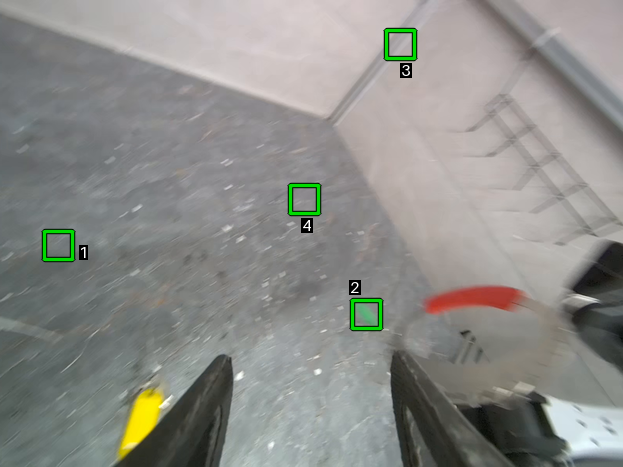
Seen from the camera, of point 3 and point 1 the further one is point 3.
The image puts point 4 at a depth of 54.1 cm.
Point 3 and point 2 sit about 70.3 cm from each other.
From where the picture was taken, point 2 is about 48.4 cm away.
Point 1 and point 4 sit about 37.6 cm from each other.
